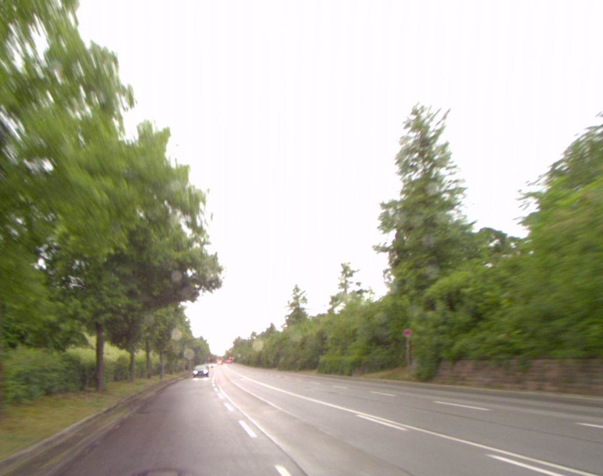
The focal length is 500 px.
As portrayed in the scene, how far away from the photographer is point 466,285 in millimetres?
24916

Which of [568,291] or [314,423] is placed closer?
[314,423]

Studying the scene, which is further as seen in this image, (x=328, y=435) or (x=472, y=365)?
(x=472, y=365)

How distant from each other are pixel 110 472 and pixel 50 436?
2308 mm

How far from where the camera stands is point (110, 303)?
16203 millimetres

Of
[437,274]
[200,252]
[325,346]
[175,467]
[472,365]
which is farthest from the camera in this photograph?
[325,346]

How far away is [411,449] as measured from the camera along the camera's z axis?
30.0ft

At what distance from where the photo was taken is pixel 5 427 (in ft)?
27.5

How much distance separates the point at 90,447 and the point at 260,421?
228 inches

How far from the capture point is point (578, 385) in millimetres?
16985

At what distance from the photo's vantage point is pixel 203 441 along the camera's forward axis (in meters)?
9.80

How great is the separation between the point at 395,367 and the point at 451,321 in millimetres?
10252

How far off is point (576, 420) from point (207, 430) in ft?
28.6

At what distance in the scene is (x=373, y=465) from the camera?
7.56 meters

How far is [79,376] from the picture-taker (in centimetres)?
1634

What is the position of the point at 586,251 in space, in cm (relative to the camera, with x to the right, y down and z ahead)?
(831, 66, 1767)

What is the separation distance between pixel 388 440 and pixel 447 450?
1.43 m

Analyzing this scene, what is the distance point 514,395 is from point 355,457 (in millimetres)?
12268

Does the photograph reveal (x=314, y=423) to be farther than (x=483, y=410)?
No

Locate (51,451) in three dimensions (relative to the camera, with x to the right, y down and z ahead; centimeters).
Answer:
(-415, 343, 721)

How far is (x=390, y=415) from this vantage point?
14.3m

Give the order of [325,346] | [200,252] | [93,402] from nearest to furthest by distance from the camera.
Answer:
[93,402] → [200,252] → [325,346]

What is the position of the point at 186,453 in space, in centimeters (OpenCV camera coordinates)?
(-209, 390, 850)
